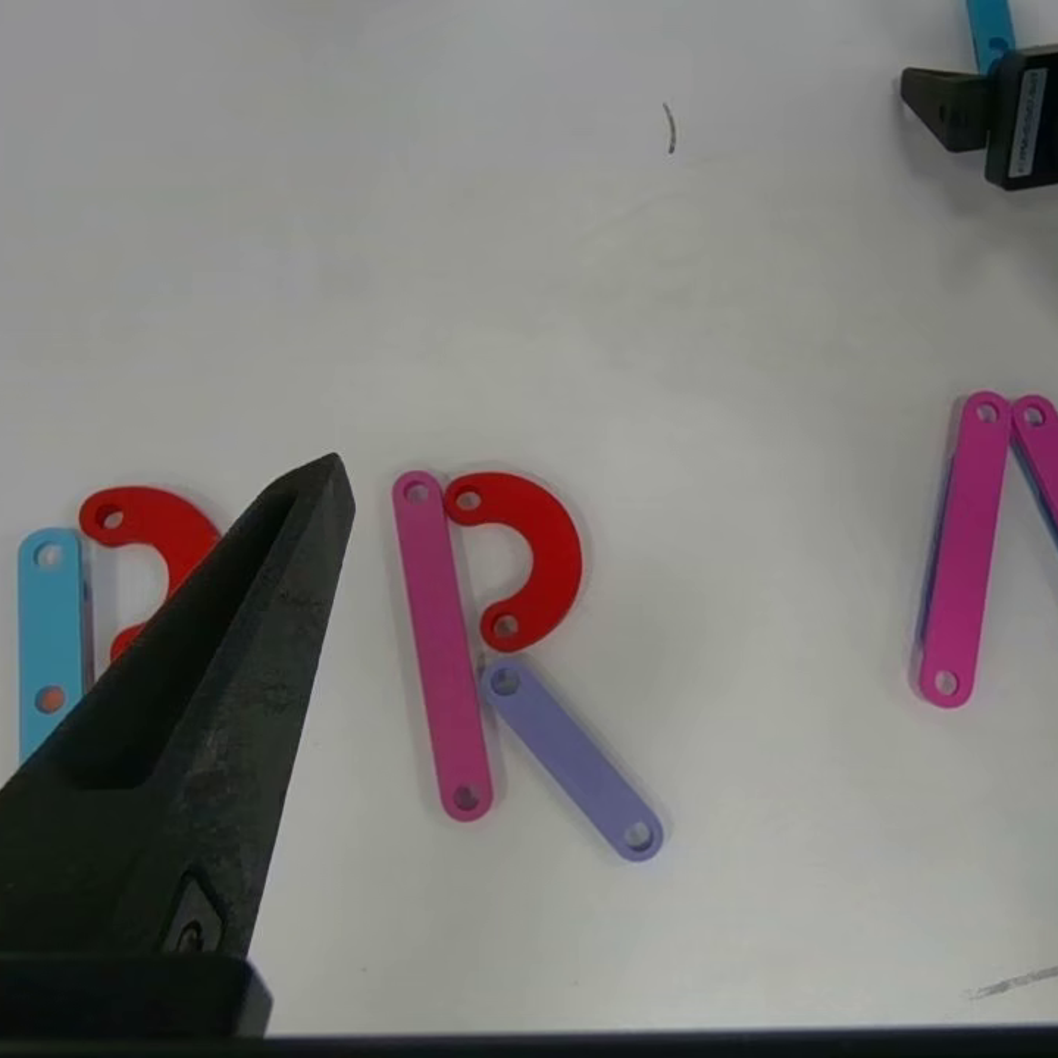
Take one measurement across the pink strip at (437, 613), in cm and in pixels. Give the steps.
True size ≈ 13.0 cm
Edges: (415, 471), (470, 818)
Size in pixels = sqrt((470 - 415)^2 + (818 - 471)^2) = 351 px
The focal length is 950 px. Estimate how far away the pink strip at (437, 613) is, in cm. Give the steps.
Distance = focal length * true size / size in pixels = 950 * 13.0 / 351 = 35.2 cm
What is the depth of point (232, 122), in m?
0.419
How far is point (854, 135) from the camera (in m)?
0.451
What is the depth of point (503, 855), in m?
0.328
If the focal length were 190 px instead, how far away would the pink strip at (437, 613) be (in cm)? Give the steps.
Distance = focal length * true size / size in pixels = 190 * 13.0 / 351 = 7.0 cm
